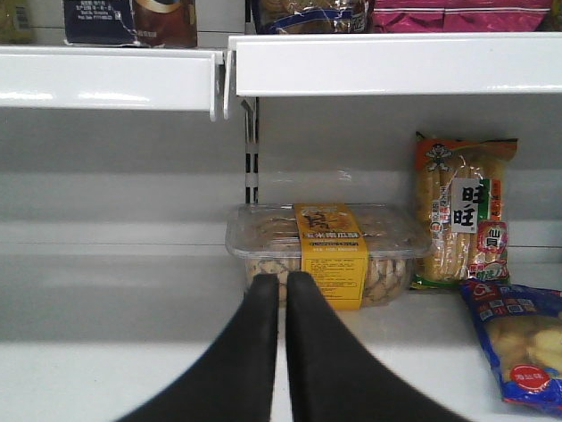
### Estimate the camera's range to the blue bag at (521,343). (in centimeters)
About 42.8 centimeters.

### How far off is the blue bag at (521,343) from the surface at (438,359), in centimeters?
About 7.9 centimeters.

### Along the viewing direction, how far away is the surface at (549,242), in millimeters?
About 660 millimeters.

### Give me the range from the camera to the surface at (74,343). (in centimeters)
About 47.7 centimeters.

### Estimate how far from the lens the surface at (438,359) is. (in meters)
About 0.458 meters.

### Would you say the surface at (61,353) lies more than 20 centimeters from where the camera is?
Yes.

